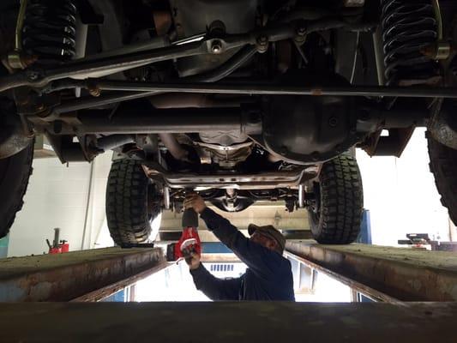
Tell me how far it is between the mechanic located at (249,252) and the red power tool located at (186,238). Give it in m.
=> ~0.57 metres
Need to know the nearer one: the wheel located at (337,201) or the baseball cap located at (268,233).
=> the baseball cap
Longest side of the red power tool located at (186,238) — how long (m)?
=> ~0.34 metres
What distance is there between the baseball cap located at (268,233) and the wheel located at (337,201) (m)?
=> ~0.85 metres
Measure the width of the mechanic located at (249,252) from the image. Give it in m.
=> ~0.56 metres
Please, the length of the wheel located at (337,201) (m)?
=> ~0.68 metres
